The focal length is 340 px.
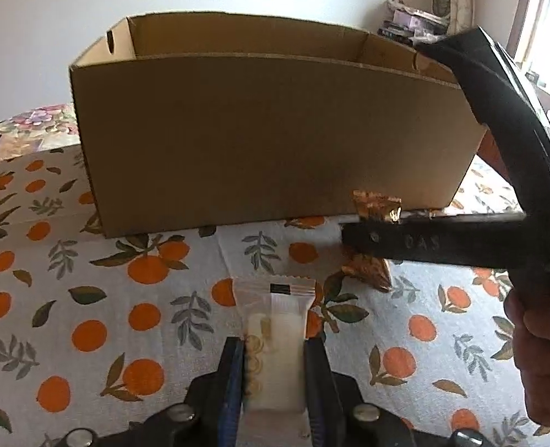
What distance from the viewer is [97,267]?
0.20 m

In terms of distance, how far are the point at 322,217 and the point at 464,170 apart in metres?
0.14

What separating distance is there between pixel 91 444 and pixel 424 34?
2221 mm

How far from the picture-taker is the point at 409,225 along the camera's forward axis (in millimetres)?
138

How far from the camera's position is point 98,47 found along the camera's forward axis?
0.18 metres

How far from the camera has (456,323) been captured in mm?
197

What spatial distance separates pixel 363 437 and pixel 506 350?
0.19 metres

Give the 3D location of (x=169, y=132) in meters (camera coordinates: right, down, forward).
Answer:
(-0.057, -0.051, 0.176)

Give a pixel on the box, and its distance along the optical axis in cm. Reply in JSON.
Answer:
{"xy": [269, 144], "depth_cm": 20.1}

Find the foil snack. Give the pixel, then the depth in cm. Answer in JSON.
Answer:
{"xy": [370, 274], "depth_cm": 21.7}

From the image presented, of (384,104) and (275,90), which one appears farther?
(384,104)

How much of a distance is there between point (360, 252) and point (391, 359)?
7.9 cm

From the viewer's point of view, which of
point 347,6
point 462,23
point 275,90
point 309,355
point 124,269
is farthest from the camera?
point 347,6

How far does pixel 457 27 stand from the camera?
1563mm

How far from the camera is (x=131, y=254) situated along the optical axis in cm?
20.7

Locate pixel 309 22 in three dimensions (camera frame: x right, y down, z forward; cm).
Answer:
(4.1, -24.7, 36.0)

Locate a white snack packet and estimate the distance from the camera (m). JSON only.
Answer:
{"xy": [273, 353], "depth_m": 0.111}

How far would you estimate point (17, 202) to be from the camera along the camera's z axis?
233 millimetres

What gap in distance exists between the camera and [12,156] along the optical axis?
0.68 metres

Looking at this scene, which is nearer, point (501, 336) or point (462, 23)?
point (501, 336)
